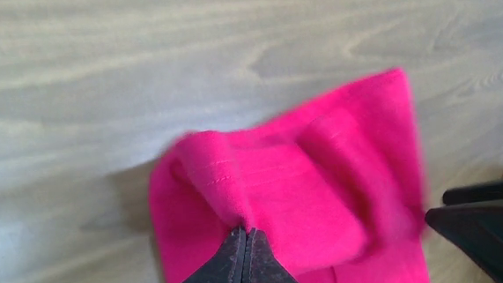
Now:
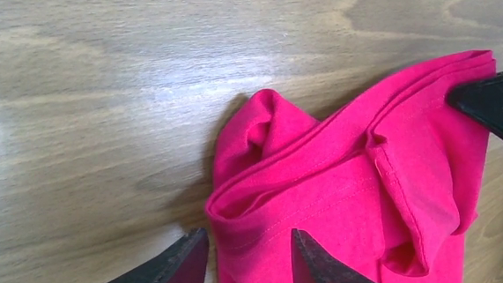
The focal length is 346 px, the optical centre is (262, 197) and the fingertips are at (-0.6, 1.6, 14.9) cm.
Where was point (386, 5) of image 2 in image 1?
[288, 57]
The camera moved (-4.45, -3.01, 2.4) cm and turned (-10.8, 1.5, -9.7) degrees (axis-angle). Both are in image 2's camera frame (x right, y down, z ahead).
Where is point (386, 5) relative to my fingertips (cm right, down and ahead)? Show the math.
Match in image 1: (288, 57)
Lens distortion: small
Corrected for the turn = (288, 57) rotated by (10.8, -1.5, 9.7) degrees = (312, -19)
Disparity in x = 312 - 386 = -74 px
Pixels from centre = 312 - 262 = 50 px
Depth = (focal length · move right - pixels from centre · move ahead) / disparity = (346 · (-4.45) - 50 · 2.4) / (-74) = (-1539.7 - 120) / (-74) = -1659.7 / (-74) = 22.4 cm
Right of the camera ≈ 8.1 cm
Down from the camera ≈ -12.6 cm
Offset = (right, down, depth) - fingertips = (8.1, -12.6, 22.4) - (-0.6, 1.6, 14.9) = (8.7, -14.2, 7.5) cm
Would closing now pinch that exact spot? no
